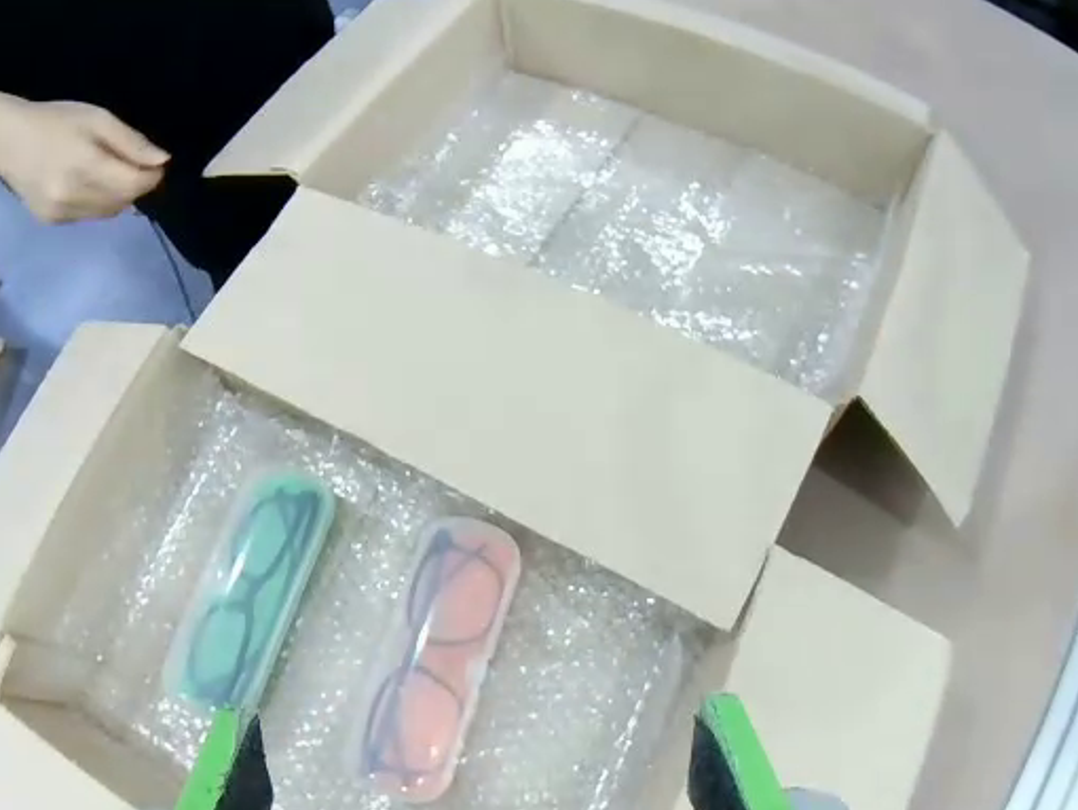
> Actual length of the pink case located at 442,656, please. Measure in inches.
Approximately 6.7 inches.
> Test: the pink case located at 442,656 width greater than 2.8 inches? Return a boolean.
False
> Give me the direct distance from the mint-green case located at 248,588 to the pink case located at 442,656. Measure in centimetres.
12.4 centimetres or so.
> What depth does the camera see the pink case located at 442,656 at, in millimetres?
I'd estimate 447 millimetres.
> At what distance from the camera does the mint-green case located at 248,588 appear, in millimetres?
It's 448 millimetres away.
